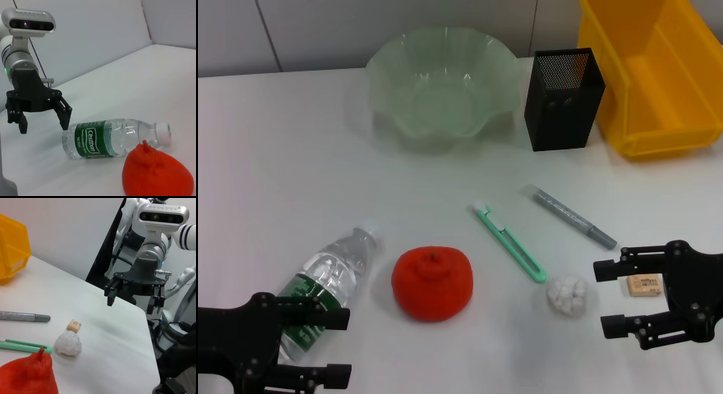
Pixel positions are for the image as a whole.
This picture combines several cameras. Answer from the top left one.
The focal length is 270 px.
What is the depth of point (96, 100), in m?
0.699
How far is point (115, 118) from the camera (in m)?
0.577
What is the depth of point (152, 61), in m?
0.809
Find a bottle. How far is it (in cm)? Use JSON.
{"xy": [112, 138], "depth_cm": 43.3}
